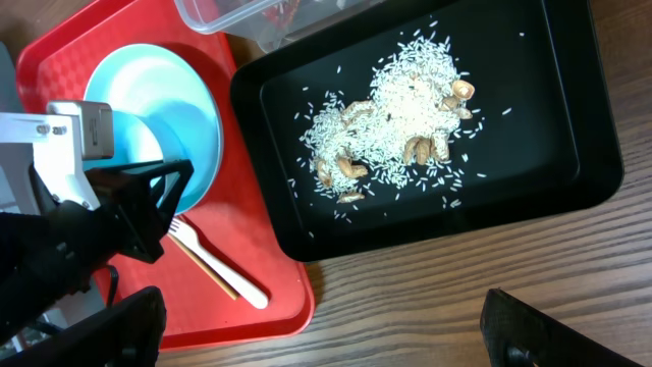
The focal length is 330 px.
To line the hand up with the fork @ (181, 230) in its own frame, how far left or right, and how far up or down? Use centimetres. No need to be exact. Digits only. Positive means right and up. -17, -14
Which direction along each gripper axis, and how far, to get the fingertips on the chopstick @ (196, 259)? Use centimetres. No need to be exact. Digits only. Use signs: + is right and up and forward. -15, -17, 24
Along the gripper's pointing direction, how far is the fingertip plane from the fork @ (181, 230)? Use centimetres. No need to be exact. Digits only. 25
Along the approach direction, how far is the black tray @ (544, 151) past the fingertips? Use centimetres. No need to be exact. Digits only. 18
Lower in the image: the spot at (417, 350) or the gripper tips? The spot at (417, 350).
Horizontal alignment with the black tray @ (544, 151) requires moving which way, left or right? right
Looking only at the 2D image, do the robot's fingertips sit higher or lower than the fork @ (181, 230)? Lower.
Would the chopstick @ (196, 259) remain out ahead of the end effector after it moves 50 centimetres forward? No.
